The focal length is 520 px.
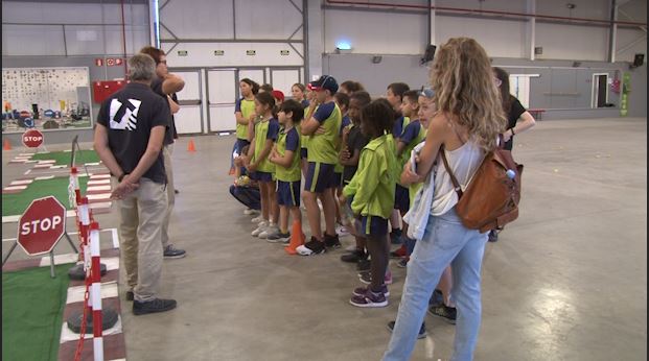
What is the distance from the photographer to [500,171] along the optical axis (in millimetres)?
2162

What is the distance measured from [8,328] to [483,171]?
300 centimetres

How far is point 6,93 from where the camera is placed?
1432 cm

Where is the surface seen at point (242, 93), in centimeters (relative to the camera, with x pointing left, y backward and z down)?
(100, -634, -107)

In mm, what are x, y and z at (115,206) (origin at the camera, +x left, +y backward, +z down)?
(2671, -6633, 327)

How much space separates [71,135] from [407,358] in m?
15.1

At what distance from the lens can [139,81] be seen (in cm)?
334

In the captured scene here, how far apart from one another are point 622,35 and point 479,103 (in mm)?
25466

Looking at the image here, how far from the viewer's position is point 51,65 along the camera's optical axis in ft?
48.9

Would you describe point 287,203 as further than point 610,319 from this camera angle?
Yes

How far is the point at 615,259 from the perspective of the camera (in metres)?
4.45

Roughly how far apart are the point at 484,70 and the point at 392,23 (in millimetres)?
17560

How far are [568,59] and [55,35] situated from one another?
19651 millimetres

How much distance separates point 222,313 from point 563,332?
2166mm

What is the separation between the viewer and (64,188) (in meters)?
7.79

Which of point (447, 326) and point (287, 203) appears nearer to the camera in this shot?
point (447, 326)

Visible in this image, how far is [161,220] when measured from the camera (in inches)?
135

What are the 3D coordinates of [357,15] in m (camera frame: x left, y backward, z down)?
(-1.17, -18.22, -5.81)

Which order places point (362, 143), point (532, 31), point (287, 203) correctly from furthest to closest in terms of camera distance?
point (532, 31) → point (287, 203) → point (362, 143)

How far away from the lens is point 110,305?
11.8ft

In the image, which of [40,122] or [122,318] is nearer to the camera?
[122,318]

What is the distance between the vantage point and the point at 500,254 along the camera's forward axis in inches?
182

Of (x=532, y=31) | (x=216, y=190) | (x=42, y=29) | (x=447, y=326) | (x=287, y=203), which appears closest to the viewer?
(x=447, y=326)
